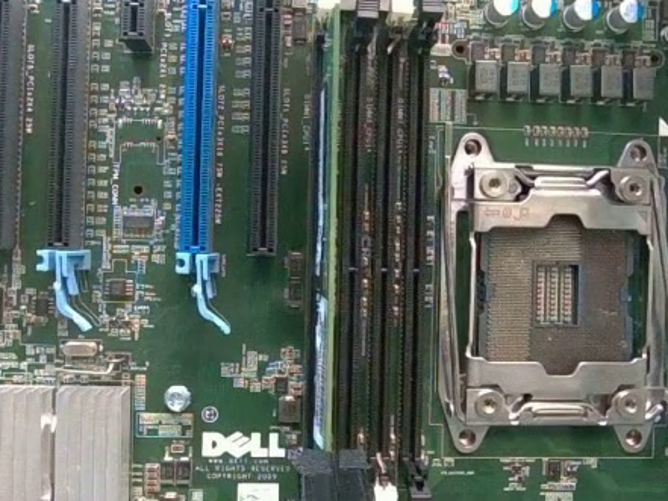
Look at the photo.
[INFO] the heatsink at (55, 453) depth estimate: 18 centimetres.
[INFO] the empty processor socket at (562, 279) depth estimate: 20 centimetres.
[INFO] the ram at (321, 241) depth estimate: 18 centimetres.
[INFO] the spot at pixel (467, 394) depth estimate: 19 centimetres.
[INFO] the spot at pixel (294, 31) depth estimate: 19 centimetres.
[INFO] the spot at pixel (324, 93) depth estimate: 18 centimetres.
